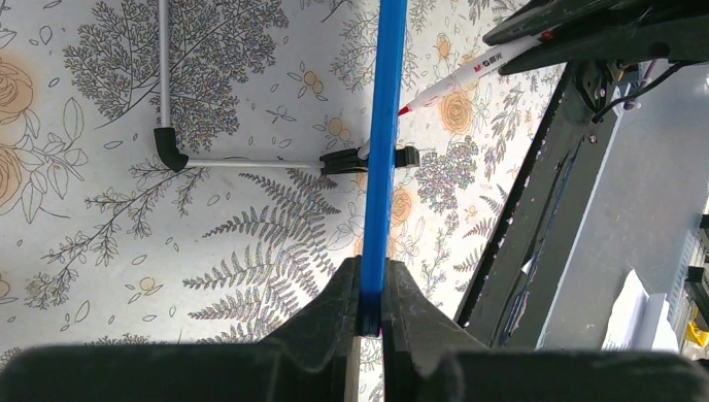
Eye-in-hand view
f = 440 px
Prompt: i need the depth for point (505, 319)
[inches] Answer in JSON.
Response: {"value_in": 17}

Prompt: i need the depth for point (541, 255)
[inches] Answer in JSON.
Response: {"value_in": 19}

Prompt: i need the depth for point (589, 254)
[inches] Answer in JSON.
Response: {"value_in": 21}

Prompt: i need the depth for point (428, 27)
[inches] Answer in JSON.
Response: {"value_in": 14}

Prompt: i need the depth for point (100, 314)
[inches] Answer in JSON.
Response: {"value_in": 9}

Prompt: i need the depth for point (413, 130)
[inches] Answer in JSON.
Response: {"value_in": 14}

